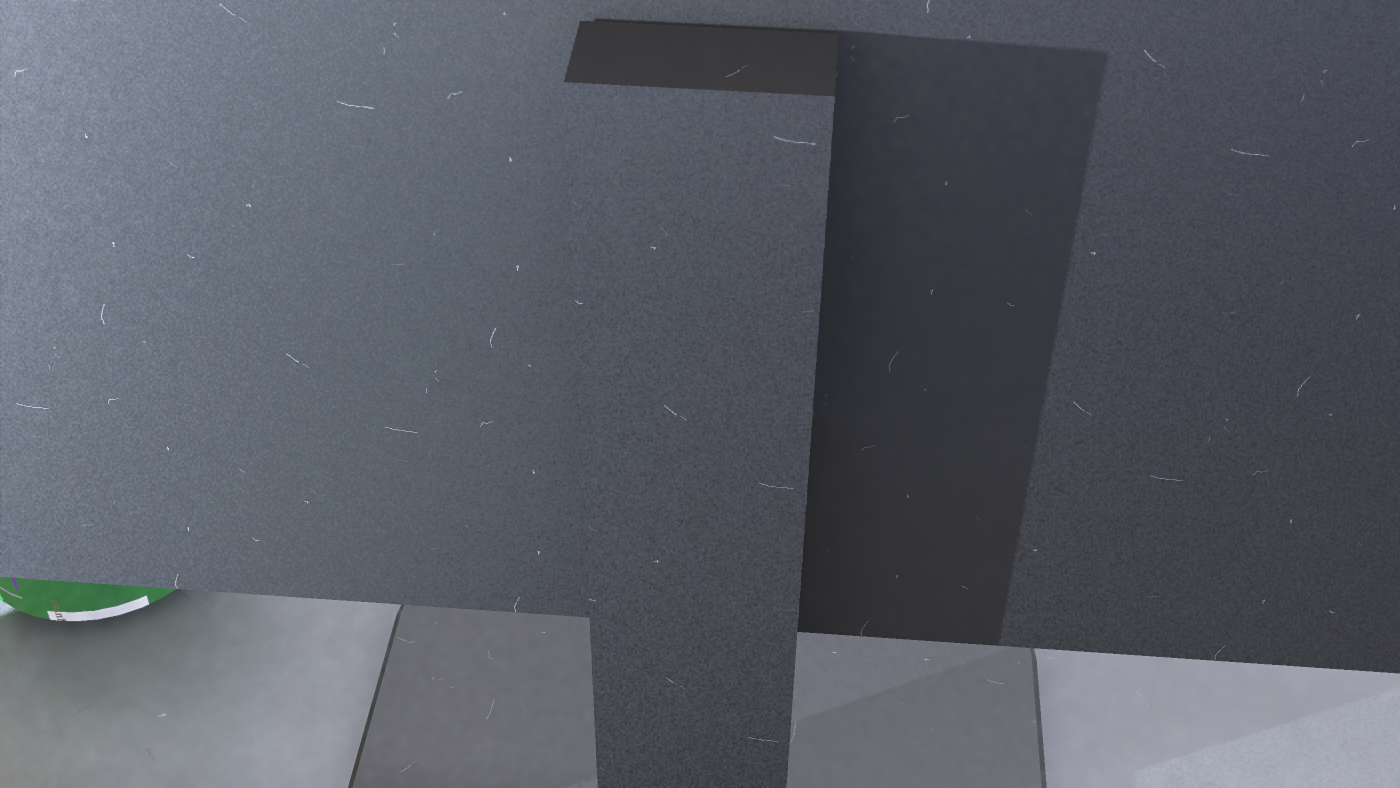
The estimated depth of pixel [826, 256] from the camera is 41 cm.
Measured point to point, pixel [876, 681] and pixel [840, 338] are 19 cm apart.
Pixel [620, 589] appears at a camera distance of 46 cm.
